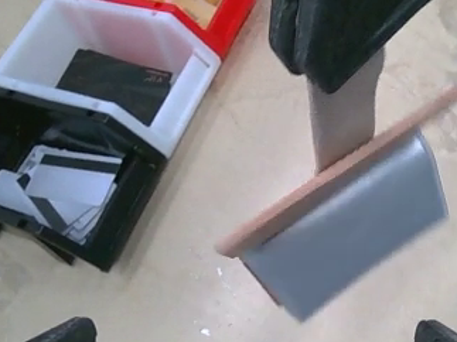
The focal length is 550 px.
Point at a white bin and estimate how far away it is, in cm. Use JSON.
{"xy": [67, 24], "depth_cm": 56.8}
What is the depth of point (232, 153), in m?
0.53
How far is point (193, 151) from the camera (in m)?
0.54
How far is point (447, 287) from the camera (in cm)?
45.0
